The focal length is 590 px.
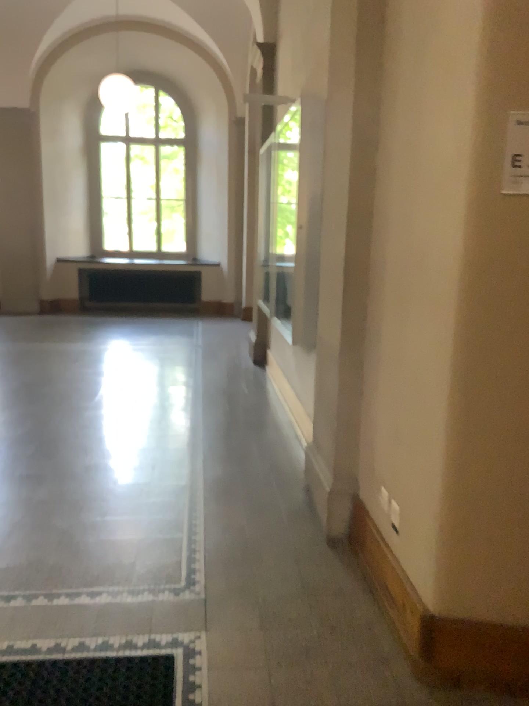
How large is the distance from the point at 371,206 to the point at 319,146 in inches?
34.1

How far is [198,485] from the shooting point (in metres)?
3.30

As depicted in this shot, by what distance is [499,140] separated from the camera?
162 cm

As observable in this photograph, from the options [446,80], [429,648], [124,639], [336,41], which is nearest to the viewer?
[446,80]

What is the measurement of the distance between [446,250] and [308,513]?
5.65 ft

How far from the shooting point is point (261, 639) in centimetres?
206

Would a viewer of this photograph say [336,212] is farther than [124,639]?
Yes

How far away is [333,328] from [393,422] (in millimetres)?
607

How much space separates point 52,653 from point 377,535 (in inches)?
49.9

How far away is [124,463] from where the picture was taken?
357 cm

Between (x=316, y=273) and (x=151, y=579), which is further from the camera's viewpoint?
(x=316, y=273)

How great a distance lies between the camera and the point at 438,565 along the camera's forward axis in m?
1.87

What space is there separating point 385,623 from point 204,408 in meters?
2.75

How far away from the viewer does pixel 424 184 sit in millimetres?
1965

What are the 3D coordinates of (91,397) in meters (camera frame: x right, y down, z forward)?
(-1.44, 0.43, 4.94)

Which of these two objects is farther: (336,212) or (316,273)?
(316,273)

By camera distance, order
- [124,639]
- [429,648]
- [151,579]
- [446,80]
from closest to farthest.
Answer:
1. [446,80]
2. [429,648]
3. [124,639]
4. [151,579]

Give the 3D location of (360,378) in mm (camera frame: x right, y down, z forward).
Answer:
(441, 147, 2676)

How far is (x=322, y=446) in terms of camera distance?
2.92m

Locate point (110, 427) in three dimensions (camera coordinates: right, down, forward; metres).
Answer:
(-1.09, 0.58, 4.20)

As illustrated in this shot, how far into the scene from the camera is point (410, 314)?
212 centimetres

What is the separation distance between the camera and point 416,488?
2.06 meters

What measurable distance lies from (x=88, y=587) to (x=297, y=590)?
0.83 metres
